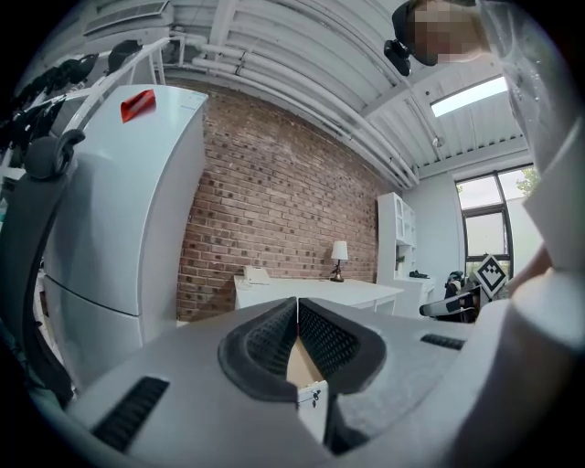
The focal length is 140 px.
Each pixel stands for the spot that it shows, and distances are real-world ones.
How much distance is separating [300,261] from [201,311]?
2.822ft

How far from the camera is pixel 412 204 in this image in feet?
7.51

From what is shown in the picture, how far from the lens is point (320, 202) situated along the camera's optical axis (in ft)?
4.46

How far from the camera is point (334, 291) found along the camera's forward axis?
2.803ft

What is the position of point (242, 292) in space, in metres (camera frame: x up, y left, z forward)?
(-0.275, 0.237, 0.576)

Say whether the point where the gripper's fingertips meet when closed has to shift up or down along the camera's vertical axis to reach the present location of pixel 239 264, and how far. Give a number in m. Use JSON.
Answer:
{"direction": "down", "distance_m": 0.181}

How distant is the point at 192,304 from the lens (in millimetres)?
756

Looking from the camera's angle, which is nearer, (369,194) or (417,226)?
(369,194)

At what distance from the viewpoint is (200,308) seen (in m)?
0.78

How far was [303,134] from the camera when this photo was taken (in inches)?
53.23

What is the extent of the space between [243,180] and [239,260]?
0.61 metres

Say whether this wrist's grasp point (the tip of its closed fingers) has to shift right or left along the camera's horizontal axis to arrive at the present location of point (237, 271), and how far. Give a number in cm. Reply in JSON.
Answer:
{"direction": "left", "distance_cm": 42.4}

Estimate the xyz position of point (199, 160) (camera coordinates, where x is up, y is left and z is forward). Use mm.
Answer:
(427, 564, 670)

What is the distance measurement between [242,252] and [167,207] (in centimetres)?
60.4

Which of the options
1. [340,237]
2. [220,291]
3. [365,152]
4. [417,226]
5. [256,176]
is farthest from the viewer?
[417,226]

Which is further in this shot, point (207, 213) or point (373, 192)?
point (373, 192)

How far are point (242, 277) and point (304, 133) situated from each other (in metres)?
1.57

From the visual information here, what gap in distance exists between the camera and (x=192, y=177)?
640 millimetres

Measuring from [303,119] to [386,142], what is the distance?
1.14 m

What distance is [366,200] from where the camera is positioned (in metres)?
1.78

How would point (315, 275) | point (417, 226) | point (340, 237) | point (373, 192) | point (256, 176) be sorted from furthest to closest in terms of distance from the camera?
point (417, 226) → point (373, 192) → point (340, 237) → point (315, 275) → point (256, 176)

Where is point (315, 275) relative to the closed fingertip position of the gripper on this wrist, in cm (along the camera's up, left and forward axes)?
(-35.2, -18.7, 114.5)

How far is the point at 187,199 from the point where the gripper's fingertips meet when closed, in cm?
86.7

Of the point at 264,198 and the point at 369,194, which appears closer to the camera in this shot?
the point at 264,198

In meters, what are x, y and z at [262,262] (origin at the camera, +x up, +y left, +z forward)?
(-0.234, 0.247, 1.031)

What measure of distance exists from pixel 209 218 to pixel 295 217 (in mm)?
688

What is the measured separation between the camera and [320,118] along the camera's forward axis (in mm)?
1286
